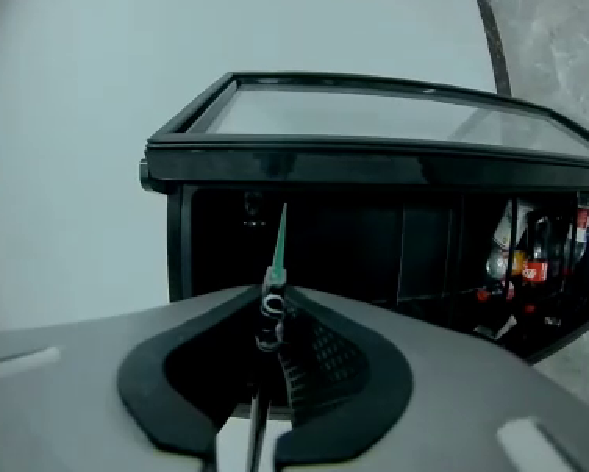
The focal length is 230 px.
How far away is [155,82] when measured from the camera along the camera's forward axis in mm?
542

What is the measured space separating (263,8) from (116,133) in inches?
24.22

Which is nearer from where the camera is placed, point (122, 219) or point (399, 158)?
point (399, 158)

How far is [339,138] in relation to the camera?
0.680ft

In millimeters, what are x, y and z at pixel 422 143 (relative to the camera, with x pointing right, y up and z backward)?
(132, 88, -211)

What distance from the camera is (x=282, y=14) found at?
50.7cm

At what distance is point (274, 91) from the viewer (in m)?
0.434

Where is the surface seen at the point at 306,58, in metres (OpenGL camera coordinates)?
(0.044, 0.497, -0.547)

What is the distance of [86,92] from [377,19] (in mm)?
1014

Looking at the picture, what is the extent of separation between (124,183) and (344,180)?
70.8 centimetres

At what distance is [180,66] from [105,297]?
0.825 m

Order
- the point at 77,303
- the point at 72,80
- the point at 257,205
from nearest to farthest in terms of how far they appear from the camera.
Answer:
the point at 257,205 → the point at 72,80 → the point at 77,303

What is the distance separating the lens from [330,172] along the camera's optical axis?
0.702 feet

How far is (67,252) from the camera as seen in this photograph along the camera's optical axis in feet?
2.178

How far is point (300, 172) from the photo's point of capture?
21.4 centimetres

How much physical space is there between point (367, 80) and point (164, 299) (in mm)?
860

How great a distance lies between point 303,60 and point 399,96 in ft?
0.969

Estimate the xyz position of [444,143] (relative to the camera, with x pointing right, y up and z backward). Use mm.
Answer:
(159, 89, -212)

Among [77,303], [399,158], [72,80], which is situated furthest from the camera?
[77,303]

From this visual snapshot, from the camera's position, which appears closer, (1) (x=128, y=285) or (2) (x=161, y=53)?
(2) (x=161, y=53)

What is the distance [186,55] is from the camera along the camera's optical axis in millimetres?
526

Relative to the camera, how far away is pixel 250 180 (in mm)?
217

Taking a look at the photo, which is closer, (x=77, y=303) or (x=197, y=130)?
(x=197, y=130)
